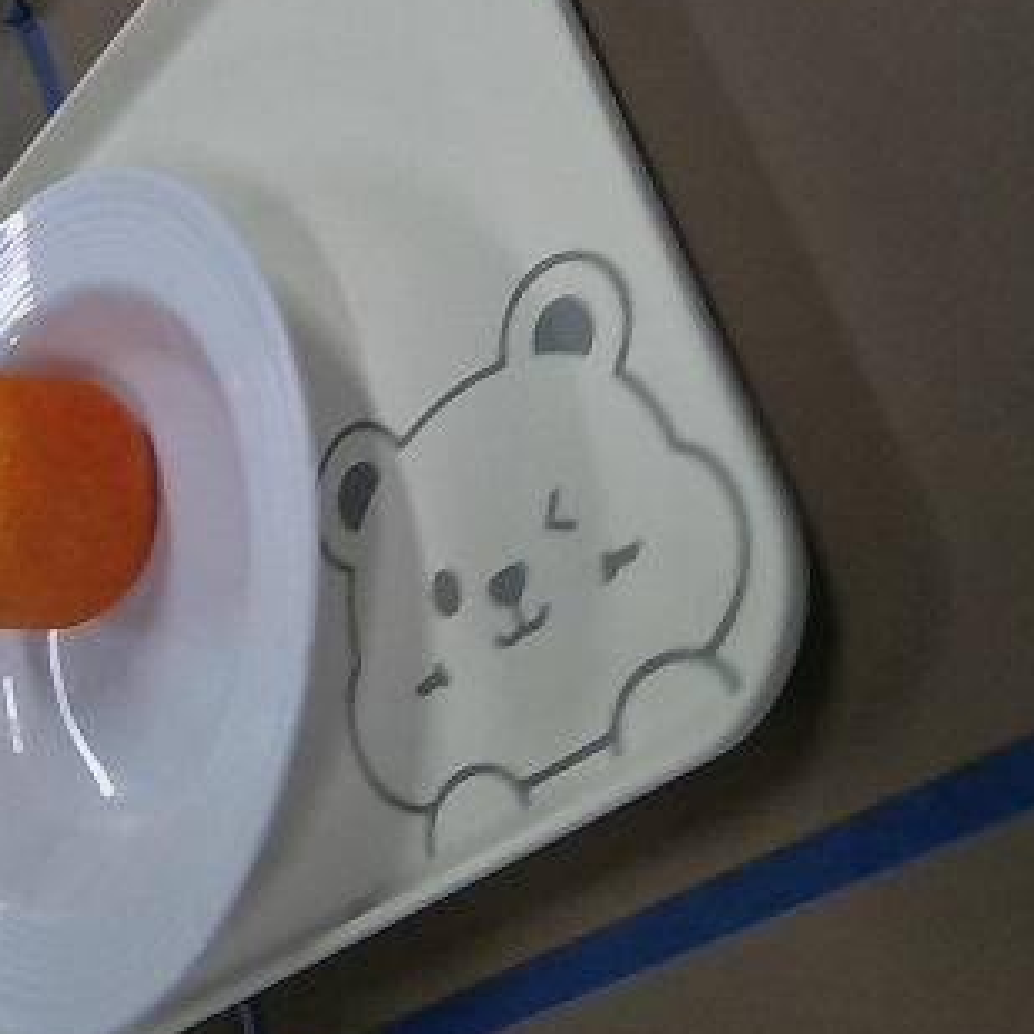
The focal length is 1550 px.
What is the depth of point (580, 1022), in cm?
29.8
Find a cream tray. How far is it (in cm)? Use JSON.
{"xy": [440, 15], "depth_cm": 37.0}
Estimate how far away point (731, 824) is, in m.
0.279
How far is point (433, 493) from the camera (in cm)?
34.9
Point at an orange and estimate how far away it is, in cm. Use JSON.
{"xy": [25, 493], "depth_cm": 39.7}
